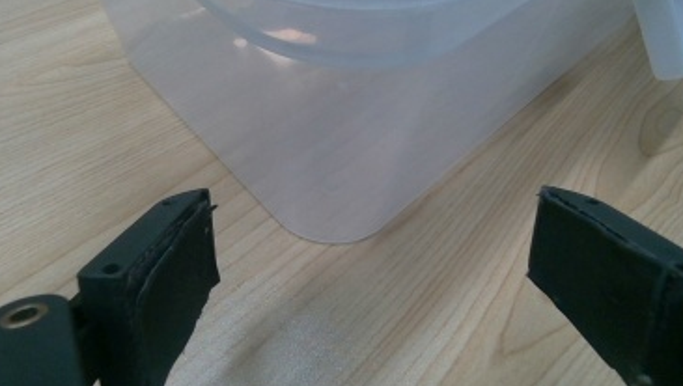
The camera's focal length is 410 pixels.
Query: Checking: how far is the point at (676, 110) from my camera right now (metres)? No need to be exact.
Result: approximately 0.21 meters
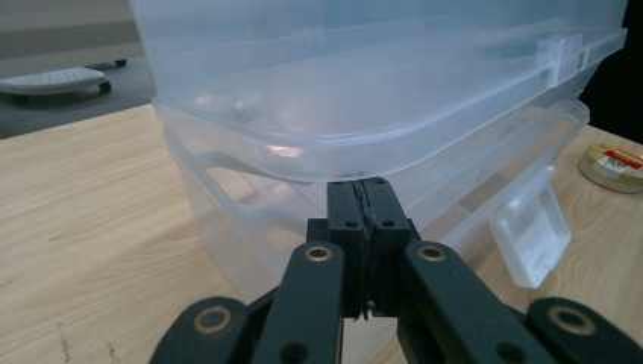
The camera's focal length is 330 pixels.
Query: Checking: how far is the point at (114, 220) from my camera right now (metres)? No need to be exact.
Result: approximately 0.28 meters
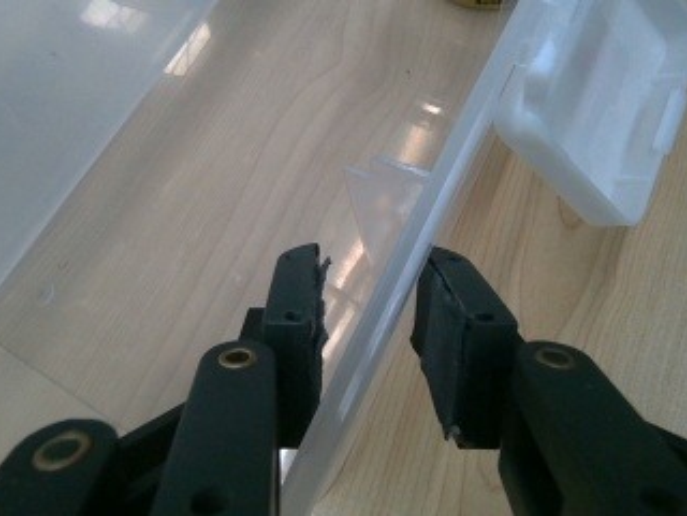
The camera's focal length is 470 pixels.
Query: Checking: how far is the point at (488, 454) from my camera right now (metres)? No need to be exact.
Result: approximately 0.16 meters
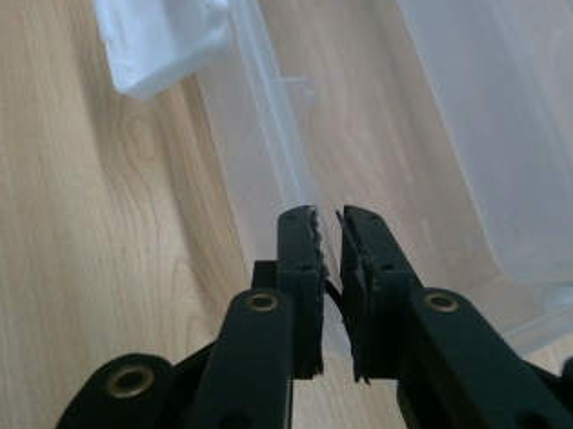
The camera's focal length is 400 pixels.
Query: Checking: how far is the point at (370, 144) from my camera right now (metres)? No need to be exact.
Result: approximately 0.25 meters
